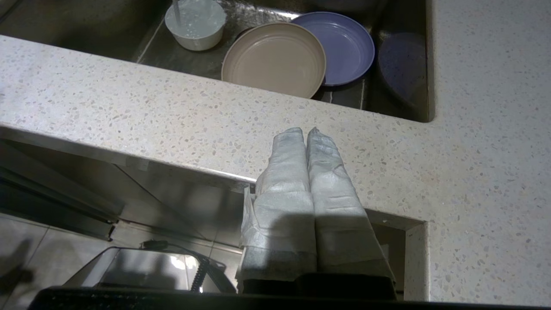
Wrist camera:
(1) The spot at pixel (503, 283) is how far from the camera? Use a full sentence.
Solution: Along the camera's viewing axis, the spot at pixel (503, 283) is 20.9 cm out.
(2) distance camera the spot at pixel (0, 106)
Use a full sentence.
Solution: The spot at pixel (0, 106) appears at a camera distance of 25.5 cm.
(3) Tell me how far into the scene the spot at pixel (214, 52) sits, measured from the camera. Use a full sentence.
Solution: The image puts the spot at pixel (214, 52) at a depth of 56.6 cm.
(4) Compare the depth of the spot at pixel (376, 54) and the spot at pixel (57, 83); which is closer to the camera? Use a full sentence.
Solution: In the comparison between the spot at pixel (376, 54) and the spot at pixel (57, 83), the closer to the camera is the spot at pixel (57, 83).
